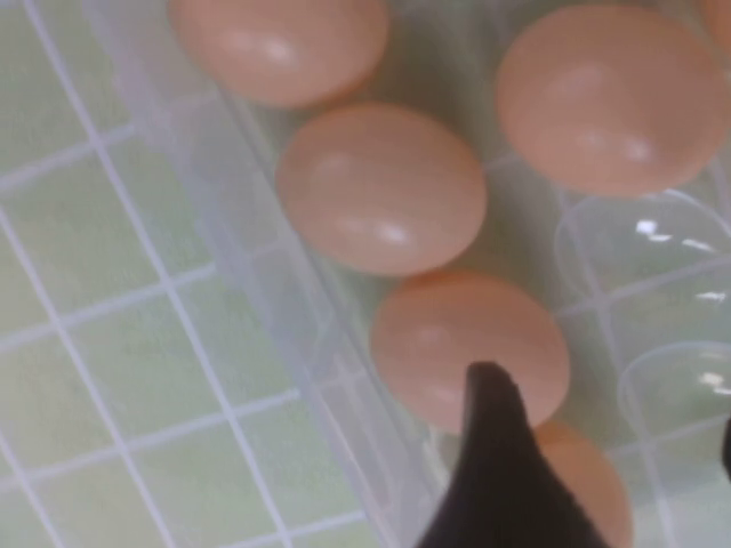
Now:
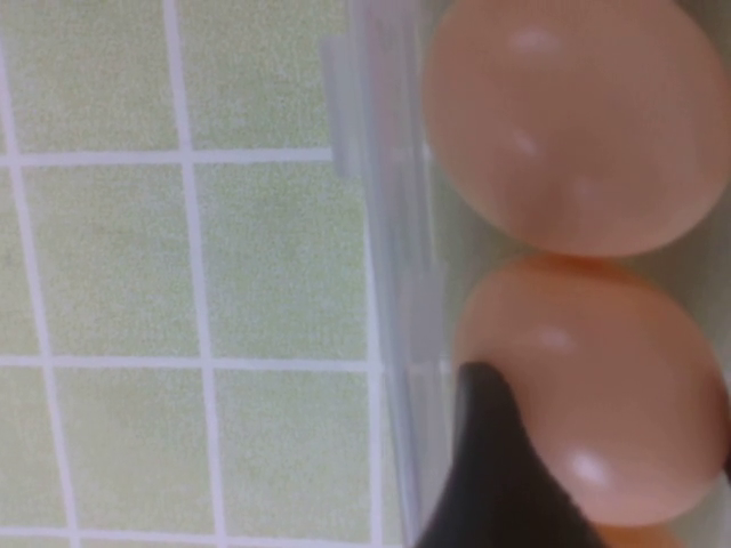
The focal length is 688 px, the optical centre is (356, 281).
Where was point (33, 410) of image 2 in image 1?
[128, 491]
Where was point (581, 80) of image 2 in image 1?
[364, 172]
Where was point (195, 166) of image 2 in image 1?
[176, 288]
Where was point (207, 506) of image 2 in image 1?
[268, 520]
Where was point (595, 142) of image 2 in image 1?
[386, 204]
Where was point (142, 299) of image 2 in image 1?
[173, 389]
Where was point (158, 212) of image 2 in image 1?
[163, 327]
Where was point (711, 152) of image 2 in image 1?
[460, 184]
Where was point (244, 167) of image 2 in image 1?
[208, 277]
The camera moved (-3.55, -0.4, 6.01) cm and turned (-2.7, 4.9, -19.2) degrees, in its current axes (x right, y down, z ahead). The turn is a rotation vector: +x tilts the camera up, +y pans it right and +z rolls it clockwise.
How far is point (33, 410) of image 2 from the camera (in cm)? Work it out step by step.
Match in image 1: (128, 491)
Lens distortion: small
Without the rotation = (128, 491) rotated by (2.7, -4.9, 19.2) degrees = (11, 365)
Disparity in y = 365 − 410 = -45 px
Pixels from centre = 365 − 281 = 84 px
Depth = (focal length × move down − pixels from centre × move ahead) / disparity = (688 × (-0.4) − 84 × 6.01) / (-45) = (-275.2 − 504.84) / (-45) = -780.04 / (-45) = 17.3 cm
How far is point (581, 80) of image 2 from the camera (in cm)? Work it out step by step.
Match in image 1: (364, 172)
Lens distortion: small
Without the rotation = (364, 172) rotated by (2.7, -4.9, 19.2) degrees = (347, 138)
Disparity in x = 347 − 581 = -234 px
Pixels from centre = 347 − 356 = -9 px
Depth = (focal length × move right − pixels from centre × move ahead) / disparity = (688 × (-3.55) − (-9) × 6.01) / (-234) = (-2442.4 − (-54.09)) / (-234) = -2388.31 / (-234) = 10.2 cm
